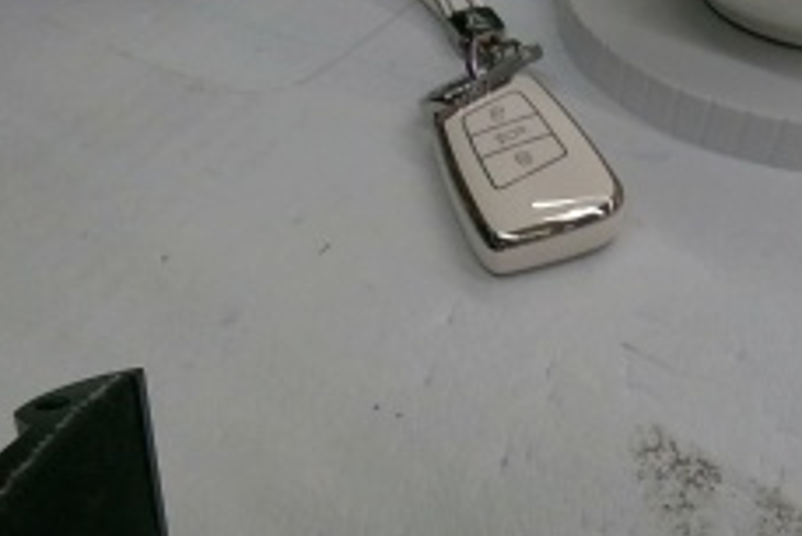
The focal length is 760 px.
With the gripper opened to 20 millimetres, will the key fob seen at 534,183 fit between the fingers? Reply YES or NO. NO
Tell me the distance between the camera and the key fob seen at 534,183. Approx. 194 millimetres
